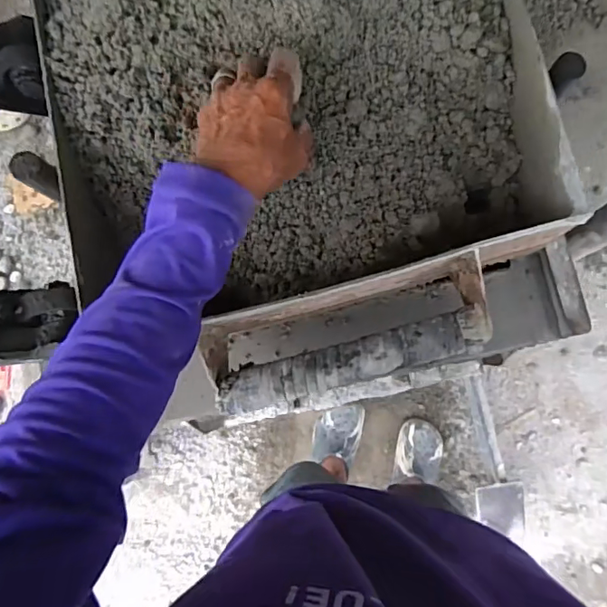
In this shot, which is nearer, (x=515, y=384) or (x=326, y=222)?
(x=326, y=222)

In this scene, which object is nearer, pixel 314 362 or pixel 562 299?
pixel 314 362

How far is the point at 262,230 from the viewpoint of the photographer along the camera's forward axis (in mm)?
506

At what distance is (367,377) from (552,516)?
1144 mm

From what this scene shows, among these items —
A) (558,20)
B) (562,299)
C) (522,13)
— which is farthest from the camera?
(558,20)

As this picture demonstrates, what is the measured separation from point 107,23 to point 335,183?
0.24 metres

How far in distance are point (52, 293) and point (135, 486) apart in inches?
38.33

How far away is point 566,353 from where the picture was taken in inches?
53.78

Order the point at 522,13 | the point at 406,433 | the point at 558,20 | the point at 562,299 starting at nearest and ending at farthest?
the point at 522,13, the point at 562,299, the point at 406,433, the point at 558,20

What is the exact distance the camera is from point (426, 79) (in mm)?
495

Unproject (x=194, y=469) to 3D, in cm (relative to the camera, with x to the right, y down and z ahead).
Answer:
(-27.9, 42.8, 138.5)

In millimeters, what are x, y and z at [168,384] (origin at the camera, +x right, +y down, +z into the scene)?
(-89, 53, 357)

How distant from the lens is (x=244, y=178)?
0.50 meters

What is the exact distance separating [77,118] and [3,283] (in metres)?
1.19

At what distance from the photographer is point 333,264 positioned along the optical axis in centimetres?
49.5

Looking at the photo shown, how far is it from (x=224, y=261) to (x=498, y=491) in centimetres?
108.6

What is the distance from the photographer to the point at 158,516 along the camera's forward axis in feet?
4.55

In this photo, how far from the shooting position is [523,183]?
539mm

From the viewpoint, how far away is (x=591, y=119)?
136.6 cm

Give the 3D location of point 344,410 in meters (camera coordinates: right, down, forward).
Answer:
(0.107, 0.259, 1.282)

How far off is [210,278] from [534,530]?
4.293 feet

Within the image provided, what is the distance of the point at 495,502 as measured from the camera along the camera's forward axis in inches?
47.11

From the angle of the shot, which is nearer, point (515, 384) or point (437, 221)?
point (437, 221)
